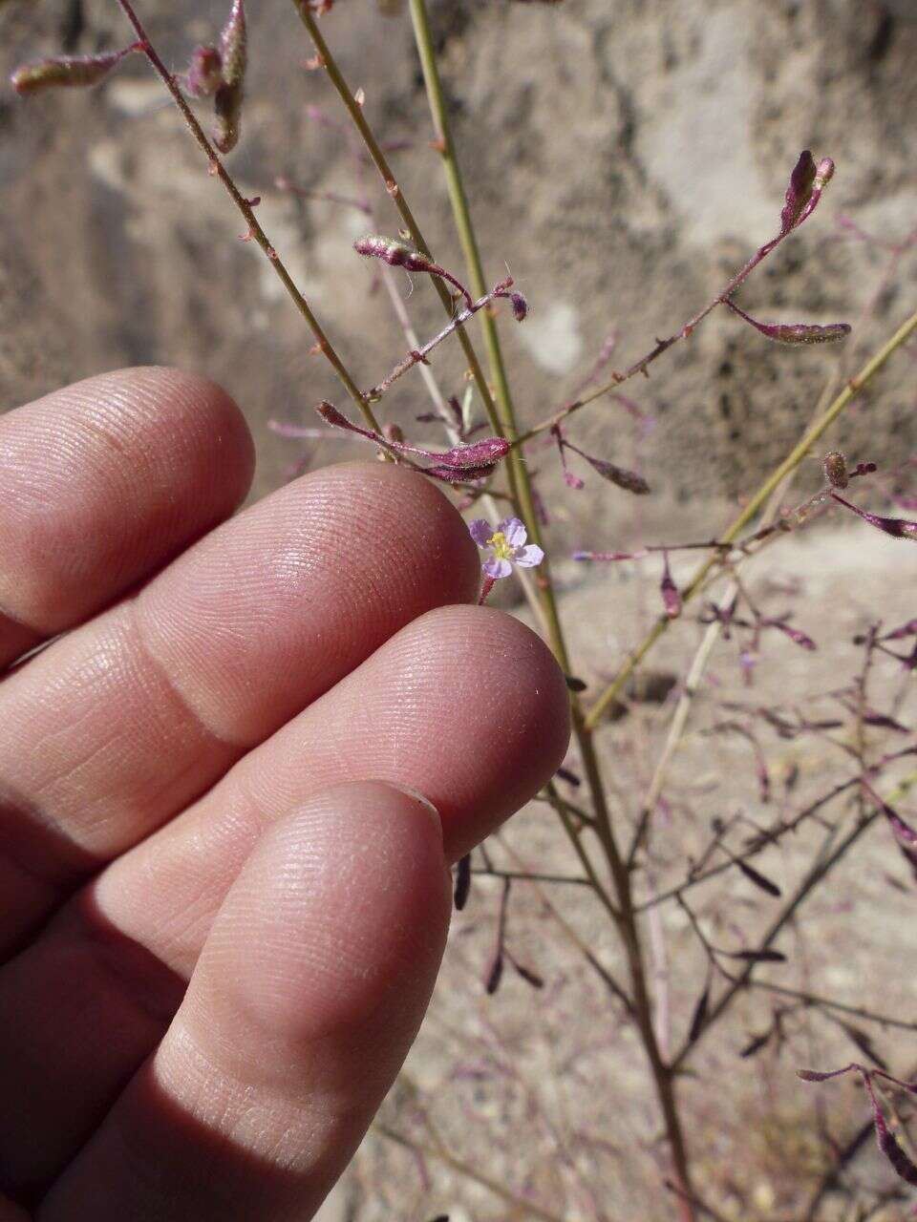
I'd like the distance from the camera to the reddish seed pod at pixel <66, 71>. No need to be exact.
125 millimetres
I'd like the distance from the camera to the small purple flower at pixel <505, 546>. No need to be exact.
149 millimetres
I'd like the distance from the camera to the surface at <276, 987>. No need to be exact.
135 millimetres
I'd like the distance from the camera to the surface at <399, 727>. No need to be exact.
147 millimetres
